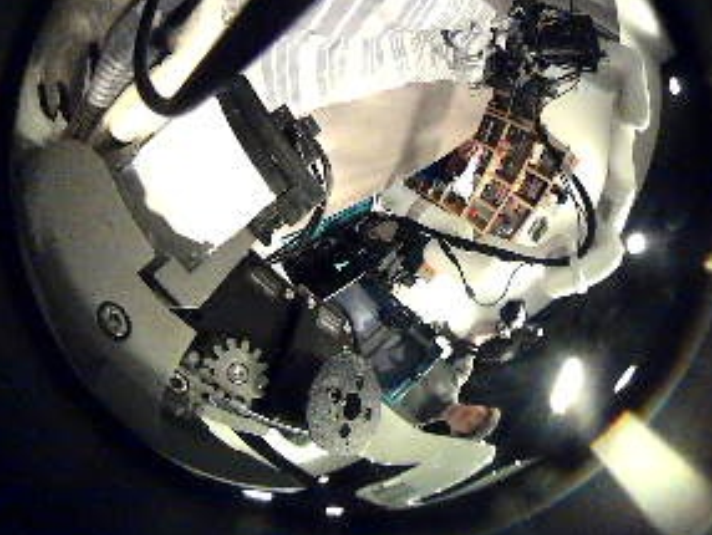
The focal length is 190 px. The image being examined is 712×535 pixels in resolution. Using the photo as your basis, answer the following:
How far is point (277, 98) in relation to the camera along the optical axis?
0.12m

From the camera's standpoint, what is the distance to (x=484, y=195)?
2.12 meters

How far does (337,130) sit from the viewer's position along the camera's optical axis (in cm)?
21.1

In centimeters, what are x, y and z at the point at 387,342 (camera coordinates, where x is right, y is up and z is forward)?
(13.0, -33.7, 86.9)

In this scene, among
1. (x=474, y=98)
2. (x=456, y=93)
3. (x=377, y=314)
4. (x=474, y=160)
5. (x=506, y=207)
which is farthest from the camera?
(x=506, y=207)

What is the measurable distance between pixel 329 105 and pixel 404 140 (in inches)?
8.74

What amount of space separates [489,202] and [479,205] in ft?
0.72

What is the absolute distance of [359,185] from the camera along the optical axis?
0.35 m

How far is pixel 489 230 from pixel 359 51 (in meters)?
2.91

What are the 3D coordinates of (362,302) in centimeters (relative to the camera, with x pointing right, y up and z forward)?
(2.8, -16.4, 94.0)

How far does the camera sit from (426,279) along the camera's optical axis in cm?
358.6

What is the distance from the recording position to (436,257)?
0.49m

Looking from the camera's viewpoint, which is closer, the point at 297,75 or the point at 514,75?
the point at 297,75

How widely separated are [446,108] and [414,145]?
0.16 metres

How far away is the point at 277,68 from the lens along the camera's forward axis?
90 mm

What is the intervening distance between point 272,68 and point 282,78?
1.4cm

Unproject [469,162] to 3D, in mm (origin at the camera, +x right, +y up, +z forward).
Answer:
(1095, 860, 1412)

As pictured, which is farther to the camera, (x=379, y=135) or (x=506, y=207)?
(x=506, y=207)

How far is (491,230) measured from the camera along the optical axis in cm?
232.1

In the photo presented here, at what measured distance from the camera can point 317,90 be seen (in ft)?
0.42

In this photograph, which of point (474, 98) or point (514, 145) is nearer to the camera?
point (474, 98)

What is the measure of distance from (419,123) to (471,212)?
2653 millimetres

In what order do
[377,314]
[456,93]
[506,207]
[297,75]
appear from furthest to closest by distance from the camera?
[506,207] → [377,314] → [456,93] → [297,75]
